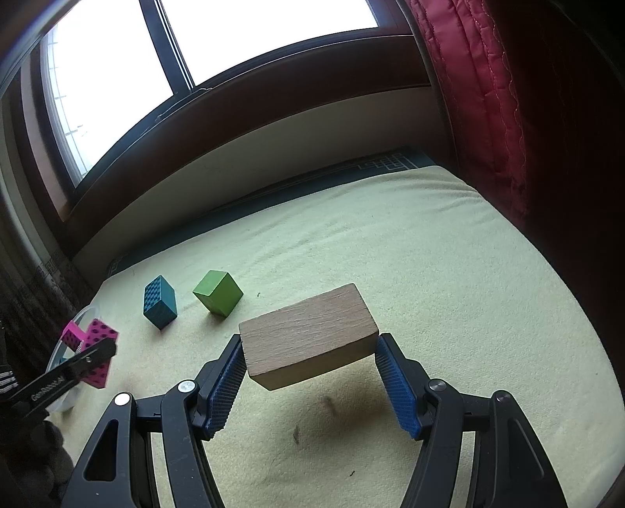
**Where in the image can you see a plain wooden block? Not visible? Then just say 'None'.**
<308, 331>

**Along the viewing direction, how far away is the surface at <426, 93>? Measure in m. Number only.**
0.322

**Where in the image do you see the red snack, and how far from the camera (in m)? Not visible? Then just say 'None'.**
None

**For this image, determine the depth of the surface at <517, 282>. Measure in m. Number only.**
0.119

